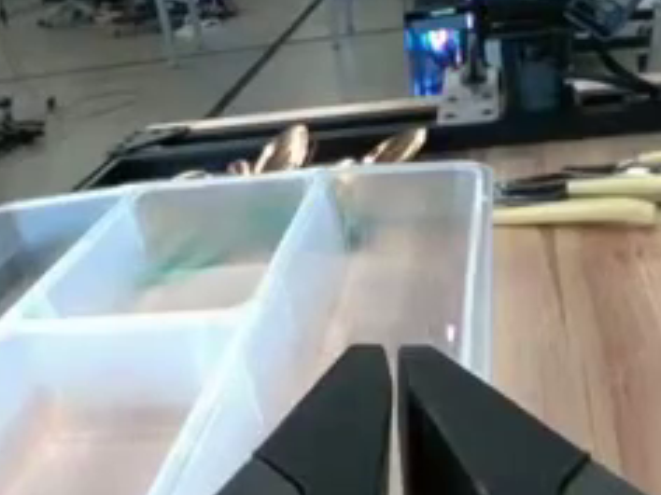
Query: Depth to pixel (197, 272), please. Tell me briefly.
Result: Measured from the camera, pixel (197, 272) is 57.7 cm away.
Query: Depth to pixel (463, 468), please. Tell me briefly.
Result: Measured from the camera, pixel (463, 468) is 7.6 cm away.
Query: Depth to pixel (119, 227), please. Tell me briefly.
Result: Measured from the camera, pixel (119, 227) is 55.2 cm away.
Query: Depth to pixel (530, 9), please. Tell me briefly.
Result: Measured from the camera, pixel (530, 9) is 70.2 cm away.
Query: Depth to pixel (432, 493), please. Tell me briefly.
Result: Measured from the camera, pixel (432, 493) is 8.8 cm away.
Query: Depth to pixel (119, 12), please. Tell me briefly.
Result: Measured from the camera, pixel (119, 12) is 573.2 cm away.
